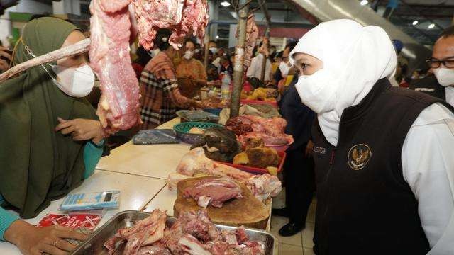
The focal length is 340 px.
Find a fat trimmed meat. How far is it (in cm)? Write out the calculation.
Pixel: (213, 192)
Endpoints: (183, 195), (240, 189)
Apparent size = sqrt((240 - 183)^2 + (195 - 189)^2) = 57 px
Physical size ≈ 17.4 cm
Depth = focal length * physical size / apparent size = 340 * 17.4 / 57 = 103.8 cm
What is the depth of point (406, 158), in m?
0.881
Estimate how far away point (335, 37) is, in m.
1.029
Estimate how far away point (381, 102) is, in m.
0.966
